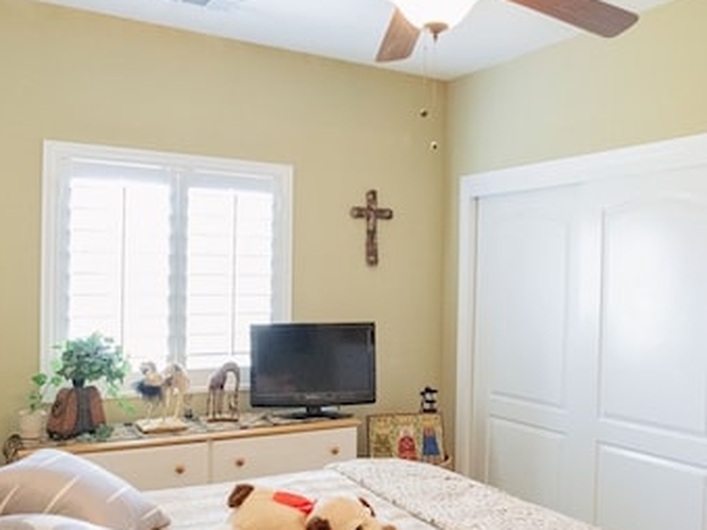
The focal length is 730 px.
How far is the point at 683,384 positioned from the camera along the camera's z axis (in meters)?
3.16

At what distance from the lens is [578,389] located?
366 cm

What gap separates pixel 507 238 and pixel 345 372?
120 cm

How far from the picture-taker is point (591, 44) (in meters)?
3.63

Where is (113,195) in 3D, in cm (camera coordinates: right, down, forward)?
(-118, -34, 366)

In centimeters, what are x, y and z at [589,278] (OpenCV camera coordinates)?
(118, 7, 364)

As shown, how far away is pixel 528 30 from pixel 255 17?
135 cm

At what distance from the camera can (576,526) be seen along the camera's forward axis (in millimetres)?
2082

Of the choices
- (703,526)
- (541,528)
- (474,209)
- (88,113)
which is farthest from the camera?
(474,209)

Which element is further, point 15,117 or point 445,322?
point 445,322

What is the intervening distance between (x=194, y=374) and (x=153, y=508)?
1.77 m

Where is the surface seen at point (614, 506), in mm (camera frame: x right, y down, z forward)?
(1254, 1157, 3460)

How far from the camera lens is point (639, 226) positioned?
339 cm

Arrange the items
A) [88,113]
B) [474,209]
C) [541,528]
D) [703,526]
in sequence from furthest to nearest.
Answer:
[474,209], [88,113], [703,526], [541,528]

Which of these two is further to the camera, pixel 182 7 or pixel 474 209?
pixel 474 209

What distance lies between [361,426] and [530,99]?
2063 mm

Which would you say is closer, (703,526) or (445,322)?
(703,526)

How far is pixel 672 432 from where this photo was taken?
320 centimetres

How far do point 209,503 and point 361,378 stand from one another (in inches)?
68.2

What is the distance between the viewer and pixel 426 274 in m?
4.56

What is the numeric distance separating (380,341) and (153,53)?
6.65 ft

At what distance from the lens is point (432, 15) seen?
75.1 inches

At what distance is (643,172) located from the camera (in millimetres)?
3358
